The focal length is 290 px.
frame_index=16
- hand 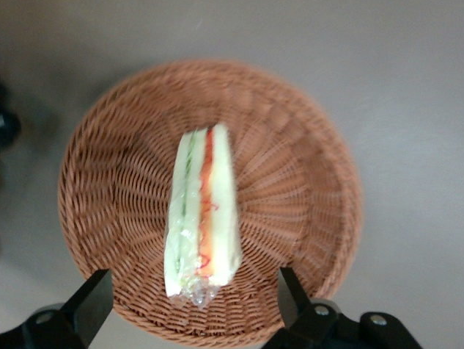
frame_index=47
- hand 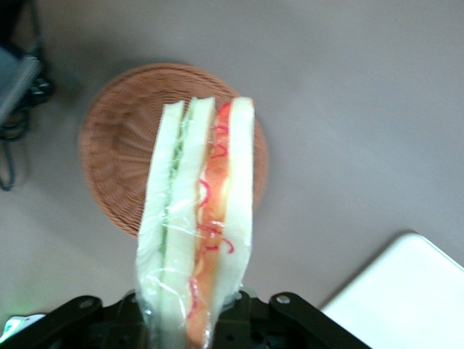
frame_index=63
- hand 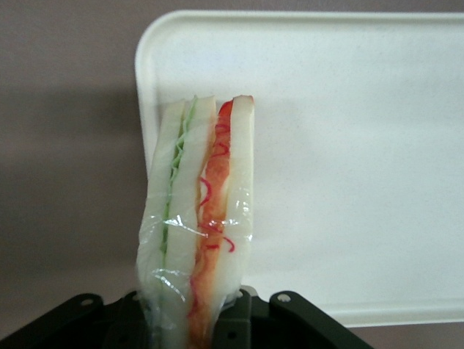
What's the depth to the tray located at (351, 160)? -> Its depth is about 22.8 cm.
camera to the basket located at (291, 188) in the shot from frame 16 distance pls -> It's roughly 29.7 cm from the lens.
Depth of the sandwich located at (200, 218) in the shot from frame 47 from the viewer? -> 11.4 cm.
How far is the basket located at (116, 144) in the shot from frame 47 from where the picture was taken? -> Its depth is about 47.3 cm.
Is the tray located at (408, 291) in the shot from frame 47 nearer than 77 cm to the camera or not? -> Yes
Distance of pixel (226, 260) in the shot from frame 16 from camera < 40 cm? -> Yes
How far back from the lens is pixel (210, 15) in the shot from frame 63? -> 18.7 cm.
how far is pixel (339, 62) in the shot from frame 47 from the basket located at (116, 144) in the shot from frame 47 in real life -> Best guess: 37.8 cm.
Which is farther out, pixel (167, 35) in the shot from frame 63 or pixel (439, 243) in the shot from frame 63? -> Looks like pixel (439, 243) in the shot from frame 63.
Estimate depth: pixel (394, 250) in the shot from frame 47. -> Close to 50.6 cm.
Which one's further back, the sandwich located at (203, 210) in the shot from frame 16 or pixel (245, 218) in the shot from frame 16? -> Probably pixel (245, 218) in the shot from frame 16.
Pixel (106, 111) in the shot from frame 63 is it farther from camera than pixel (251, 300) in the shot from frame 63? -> Yes
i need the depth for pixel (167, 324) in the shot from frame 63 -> The camera is 9.3 cm from pixel (167, 324) in the shot from frame 63.
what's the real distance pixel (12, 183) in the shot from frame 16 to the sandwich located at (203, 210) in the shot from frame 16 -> Estimated: 25.9 cm.
